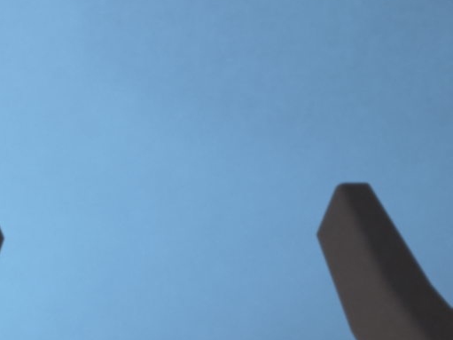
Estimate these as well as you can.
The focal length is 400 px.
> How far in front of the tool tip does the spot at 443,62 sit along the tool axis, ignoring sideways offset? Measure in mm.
It's 78 millimetres.
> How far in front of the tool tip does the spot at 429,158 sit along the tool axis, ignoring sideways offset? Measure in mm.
It's 81 millimetres.
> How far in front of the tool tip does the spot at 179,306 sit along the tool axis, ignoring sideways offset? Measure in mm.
It's 87 millimetres.
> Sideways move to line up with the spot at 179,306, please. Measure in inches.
Should be 0.5 inches right.
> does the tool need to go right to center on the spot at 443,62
yes
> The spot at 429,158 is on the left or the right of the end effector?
Right.
